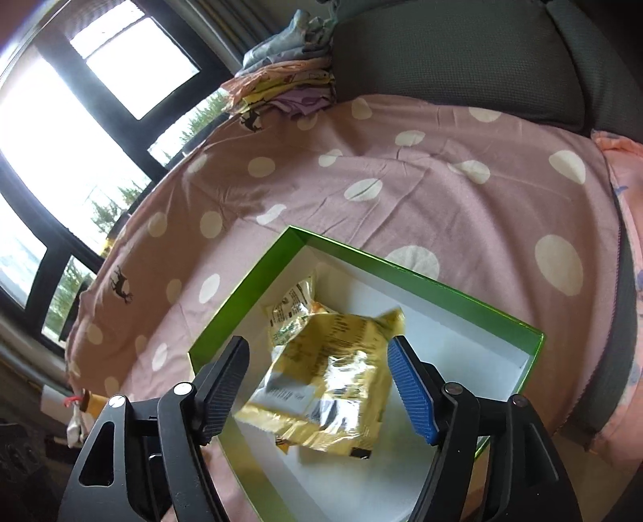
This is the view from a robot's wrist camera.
[INFO] depth reading for the surface at (525, 242): 18.9 centimetres
[INFO] dist the surface at (250, 143) to the surface at (443, 407): 67.2 centimetres
[INFO] dist the surface at (202, 108) to the surface at (525, 242): 150.0 centimetres
[INFO] closer one (the surface at (276, 249), the surface at (250, 143)): the surface at (276, 249)
[INFO] direct distance the surface at (276, 249)–the surface at (421, 317): 17.5 centimetres
